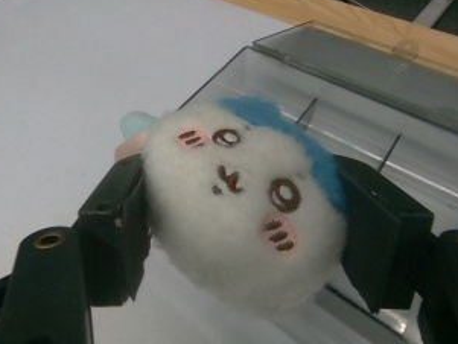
Query: What would you say the width of the plush toy is? Use a full sentence.
Result: Side to side, the width of the plush toy is about 45 millimeters.
